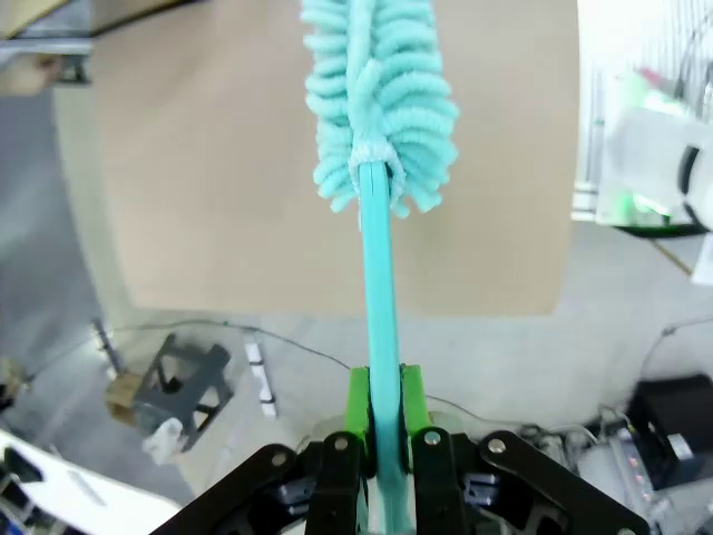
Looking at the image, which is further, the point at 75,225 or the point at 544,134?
the point at 75,225

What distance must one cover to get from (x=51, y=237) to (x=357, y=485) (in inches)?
86.77

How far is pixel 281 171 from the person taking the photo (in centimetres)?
43.6

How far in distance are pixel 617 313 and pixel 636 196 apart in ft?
3.669

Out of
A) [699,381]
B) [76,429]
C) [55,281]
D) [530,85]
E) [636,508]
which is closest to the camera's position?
[530,85]

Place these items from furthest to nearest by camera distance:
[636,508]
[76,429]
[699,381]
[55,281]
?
[76,429], [55,281], [699,381], [636,508]

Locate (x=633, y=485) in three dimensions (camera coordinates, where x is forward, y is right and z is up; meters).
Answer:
(1.349, 1.226, -0.951)

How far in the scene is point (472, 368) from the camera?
1.574 m

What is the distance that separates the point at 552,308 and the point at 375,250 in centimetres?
41.7

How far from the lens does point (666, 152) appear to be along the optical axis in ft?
1.188

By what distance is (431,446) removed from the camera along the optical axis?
99 millimetres

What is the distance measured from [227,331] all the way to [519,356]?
1231 millimetres

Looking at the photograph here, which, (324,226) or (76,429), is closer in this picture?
(324,226)

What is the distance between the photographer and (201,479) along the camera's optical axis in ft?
7.615

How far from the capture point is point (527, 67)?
13.89 inches

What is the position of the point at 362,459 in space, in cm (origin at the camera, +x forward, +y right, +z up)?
(10.1, 0.0, -5.0)

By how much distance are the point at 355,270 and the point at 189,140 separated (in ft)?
0.831

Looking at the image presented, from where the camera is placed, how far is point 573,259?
1311 mm

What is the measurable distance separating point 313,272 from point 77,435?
3.245 m

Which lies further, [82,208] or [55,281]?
[55,281]

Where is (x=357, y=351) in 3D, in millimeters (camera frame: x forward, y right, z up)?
(1633, -18, -315)

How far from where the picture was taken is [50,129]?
135.3cm

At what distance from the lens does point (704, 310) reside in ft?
4.318
